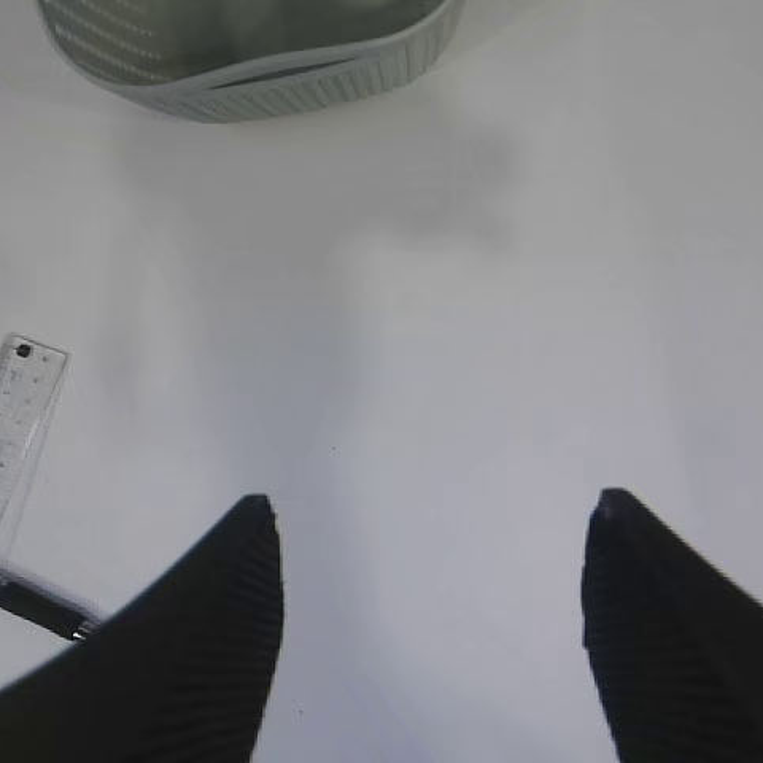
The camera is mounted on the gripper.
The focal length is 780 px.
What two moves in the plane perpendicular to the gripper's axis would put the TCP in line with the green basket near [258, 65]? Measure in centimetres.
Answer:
left by 4.9 cm, then up by 5.3 cm
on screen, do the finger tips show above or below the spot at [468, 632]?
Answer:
above
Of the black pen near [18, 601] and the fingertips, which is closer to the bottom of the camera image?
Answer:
the black pen near [18, 601]
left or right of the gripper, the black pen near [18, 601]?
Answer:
left
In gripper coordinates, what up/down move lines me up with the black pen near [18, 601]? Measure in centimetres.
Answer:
down by 17.1 cm
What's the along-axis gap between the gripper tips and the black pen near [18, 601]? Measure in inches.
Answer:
about 6.9 in
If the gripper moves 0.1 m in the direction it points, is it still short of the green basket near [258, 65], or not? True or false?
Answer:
true
